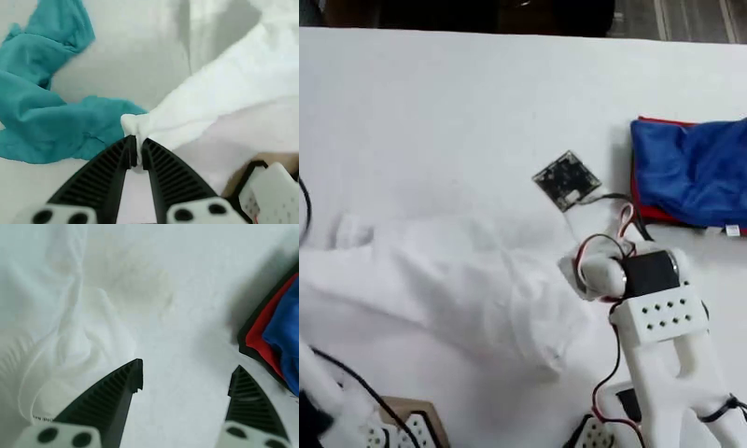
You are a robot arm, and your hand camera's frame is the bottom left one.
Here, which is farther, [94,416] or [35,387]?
[35,387]

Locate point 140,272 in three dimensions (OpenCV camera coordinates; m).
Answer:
(-0.013, -0.063, 0.208)

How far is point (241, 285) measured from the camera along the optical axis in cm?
22.3

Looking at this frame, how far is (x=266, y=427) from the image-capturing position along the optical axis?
0.08m

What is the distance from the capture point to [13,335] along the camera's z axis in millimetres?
193

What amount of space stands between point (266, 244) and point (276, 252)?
0.01m

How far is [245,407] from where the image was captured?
0.289 ft

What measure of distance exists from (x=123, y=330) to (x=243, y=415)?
0.476 ft

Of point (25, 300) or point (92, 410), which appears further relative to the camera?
point (25, 300)

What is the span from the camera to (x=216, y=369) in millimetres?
221

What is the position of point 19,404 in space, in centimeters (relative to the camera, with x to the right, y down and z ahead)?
(-12.5, 6.3, 19.5)

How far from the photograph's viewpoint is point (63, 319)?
0.20 meters

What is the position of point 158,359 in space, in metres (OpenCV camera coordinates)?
(0.005, 0.024, 0.213)

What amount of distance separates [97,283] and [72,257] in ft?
0.11

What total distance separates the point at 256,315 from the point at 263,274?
49 millimetres

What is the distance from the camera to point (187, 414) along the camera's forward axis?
0.22m

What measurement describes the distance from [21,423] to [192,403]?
163 millimetres

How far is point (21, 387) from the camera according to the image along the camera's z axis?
195 millimetres

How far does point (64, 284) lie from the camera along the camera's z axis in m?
0.20

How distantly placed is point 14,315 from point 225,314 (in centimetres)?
20.4
